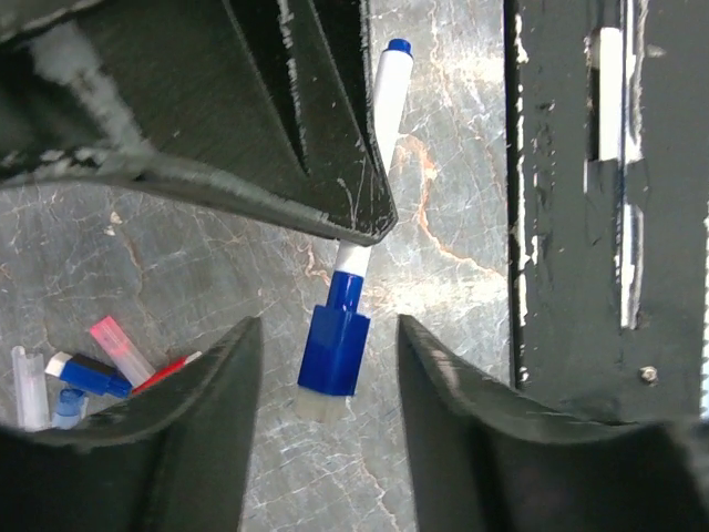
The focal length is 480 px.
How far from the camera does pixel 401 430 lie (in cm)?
27.8

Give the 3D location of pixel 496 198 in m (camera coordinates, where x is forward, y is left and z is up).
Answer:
(0.266, -0.078, 0.037)

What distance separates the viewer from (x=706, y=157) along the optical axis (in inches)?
10.93

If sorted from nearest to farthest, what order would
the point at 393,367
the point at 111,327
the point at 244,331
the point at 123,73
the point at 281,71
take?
the point at 123,73 < the point at 281,71 < the point at 244,331 < the point at 111,327 < the point at 393,367

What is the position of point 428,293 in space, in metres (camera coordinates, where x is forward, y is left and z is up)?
(0.268, -0.041, -0.015)

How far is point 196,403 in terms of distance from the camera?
3.20 inches

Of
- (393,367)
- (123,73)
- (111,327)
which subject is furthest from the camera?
(393,367)

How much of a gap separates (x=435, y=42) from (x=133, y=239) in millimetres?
187

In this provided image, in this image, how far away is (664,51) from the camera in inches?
10.46

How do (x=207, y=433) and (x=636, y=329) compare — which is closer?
(x=207, y=433)

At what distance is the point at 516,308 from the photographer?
10.92 inches

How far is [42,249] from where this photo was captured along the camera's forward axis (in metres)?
0.23

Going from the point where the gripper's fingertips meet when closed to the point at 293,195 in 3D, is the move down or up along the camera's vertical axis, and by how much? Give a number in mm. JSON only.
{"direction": "up", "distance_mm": 34}

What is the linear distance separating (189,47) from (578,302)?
0.26m

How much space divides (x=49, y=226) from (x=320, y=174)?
19.3 centimetres

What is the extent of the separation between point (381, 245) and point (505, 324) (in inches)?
3.40

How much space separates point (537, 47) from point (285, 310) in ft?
0.64

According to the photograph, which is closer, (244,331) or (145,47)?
(145,47)

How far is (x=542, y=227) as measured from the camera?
0.27 m

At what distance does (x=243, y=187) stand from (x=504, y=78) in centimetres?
21.7

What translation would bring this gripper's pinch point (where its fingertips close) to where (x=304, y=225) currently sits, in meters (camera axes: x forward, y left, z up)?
(-0.040, 0.003, 0.028)

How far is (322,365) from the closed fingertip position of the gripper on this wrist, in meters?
0.02

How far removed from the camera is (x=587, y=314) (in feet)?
0.93

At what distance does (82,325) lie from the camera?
243 mm

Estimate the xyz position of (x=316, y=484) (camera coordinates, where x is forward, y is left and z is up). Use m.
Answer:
(0.275, 0.022, -0.126)

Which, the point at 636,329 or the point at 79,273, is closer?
the point at 79,273

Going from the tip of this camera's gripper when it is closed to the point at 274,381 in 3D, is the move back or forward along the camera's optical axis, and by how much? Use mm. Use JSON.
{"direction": "forward", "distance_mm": 113}
